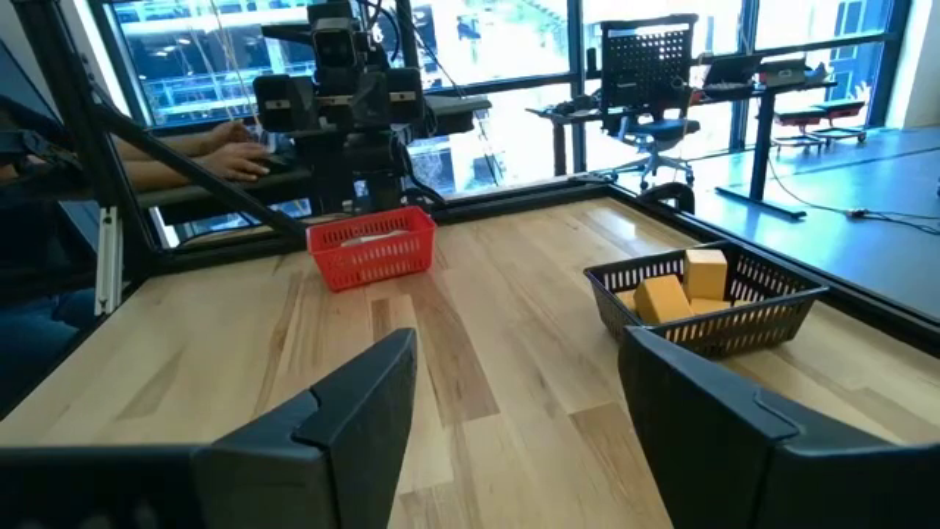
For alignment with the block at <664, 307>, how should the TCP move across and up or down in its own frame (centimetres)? 13 cm right / 11 cm down
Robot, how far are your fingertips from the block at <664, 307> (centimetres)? Roughly 30 cm
